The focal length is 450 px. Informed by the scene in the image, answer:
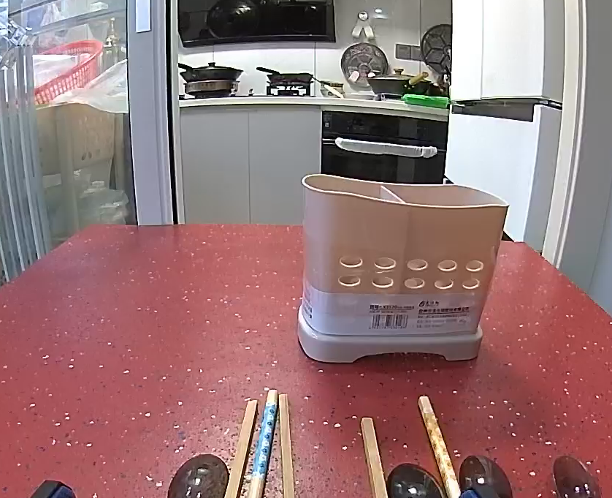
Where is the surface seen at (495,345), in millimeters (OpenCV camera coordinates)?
(176, 81, 384)

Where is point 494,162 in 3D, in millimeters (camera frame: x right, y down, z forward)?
(451, -225, 1014)

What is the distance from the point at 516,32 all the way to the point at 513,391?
0.84m

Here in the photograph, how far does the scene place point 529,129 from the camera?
782 millimetres

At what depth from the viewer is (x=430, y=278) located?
30.8 cm

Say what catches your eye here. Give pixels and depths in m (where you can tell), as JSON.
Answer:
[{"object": "red speckled table", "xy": [85, 360], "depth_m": 0.311}, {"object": "glass sliding door", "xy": [4, 112]}, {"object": "beige two-compartment utensil holder", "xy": [402, 273], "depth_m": 0.304}]

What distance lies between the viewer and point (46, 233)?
0.86 metres

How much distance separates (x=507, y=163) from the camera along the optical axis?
92.6 centimetres

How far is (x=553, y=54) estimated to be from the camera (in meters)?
0.70

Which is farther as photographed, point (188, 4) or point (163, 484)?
point (188, 4)

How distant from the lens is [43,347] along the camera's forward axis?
0.33 m

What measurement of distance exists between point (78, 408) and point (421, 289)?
247 millimetres

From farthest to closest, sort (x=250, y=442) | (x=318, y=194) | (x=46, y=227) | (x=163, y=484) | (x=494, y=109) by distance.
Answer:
(x=494, y=109)
(x=46, y=227)
(x=318, y=194)
(x=250, y=442)
(x=163, y=484)

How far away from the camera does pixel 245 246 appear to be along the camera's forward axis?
62.7 centimetres

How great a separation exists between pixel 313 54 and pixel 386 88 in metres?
0.58

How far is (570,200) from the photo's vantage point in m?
0.65

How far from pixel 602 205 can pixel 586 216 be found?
3.5cm

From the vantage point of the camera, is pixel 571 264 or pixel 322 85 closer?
pixel 571 264
